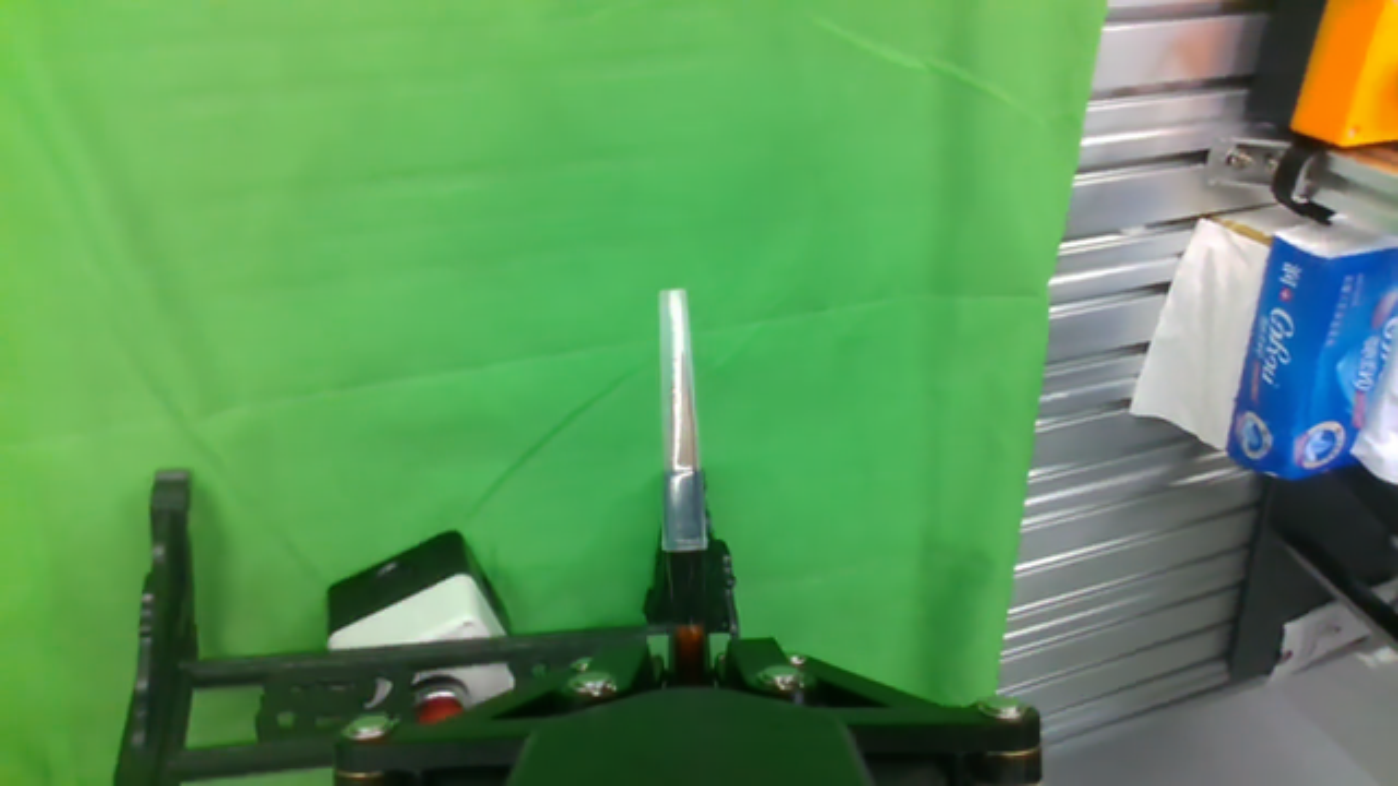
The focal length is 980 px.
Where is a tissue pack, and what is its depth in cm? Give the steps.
Position in the image: (1327, 302)
Edges: (1291, 477), (1349, 226)
Span in pixels = √((1349 - 1291)² + (477 - 226)²) = 258 px
Physical span ≈ 14.1 cm
Distance = focal length × physical span / span in pixels = 980 × 14.1 / 258 = 53.6 cm
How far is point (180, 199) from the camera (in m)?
0.383
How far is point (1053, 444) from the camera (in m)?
0.623
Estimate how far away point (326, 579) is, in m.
0.486
